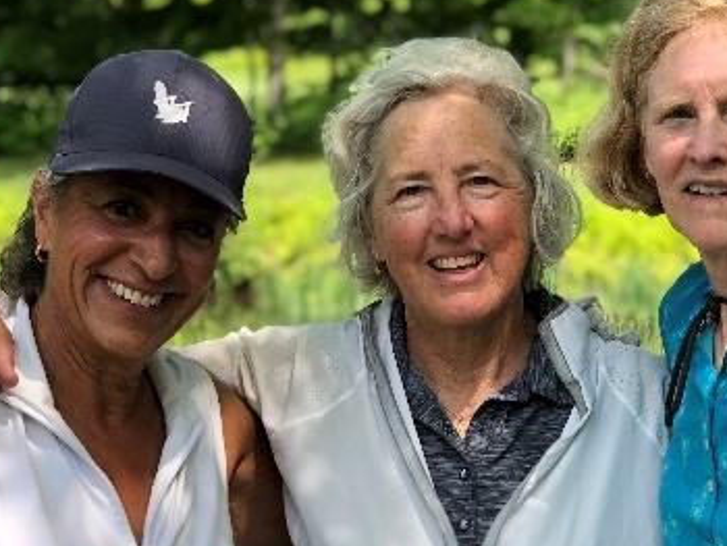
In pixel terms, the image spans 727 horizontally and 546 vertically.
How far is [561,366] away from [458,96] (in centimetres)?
38

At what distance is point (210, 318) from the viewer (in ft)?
18.4

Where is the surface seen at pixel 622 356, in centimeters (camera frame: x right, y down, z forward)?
(33, 11, 263)

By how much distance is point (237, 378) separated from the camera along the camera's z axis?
8.88ft

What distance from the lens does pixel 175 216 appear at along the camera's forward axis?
2.31m

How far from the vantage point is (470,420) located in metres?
2.65

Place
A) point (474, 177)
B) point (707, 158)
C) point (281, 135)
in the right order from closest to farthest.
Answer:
point (707, 158) → point (474, 177) → point (281, 135)

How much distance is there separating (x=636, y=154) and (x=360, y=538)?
0.59m

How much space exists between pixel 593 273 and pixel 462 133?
9174 millimetres

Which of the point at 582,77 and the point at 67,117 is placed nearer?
the point at 67,117

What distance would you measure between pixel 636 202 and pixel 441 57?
328 mm

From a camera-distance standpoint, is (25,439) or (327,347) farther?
(327,347)

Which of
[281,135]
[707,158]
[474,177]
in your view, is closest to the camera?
[707,158]

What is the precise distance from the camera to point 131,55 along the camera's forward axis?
2350mm

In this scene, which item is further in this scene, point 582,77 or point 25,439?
point 582,77

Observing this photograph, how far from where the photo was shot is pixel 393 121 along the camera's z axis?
2692mm

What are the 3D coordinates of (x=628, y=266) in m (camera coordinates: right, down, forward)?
(1.43, -0.03, 11.07)

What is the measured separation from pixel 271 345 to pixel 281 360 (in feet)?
0.08

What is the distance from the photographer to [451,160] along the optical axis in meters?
2.64

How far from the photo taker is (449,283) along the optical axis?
103 inches

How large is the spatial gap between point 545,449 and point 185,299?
53 centimetres

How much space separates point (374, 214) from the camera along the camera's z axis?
2714 mm

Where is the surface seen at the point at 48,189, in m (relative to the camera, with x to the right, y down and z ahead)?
(-0.36, -0.10, 2.37)
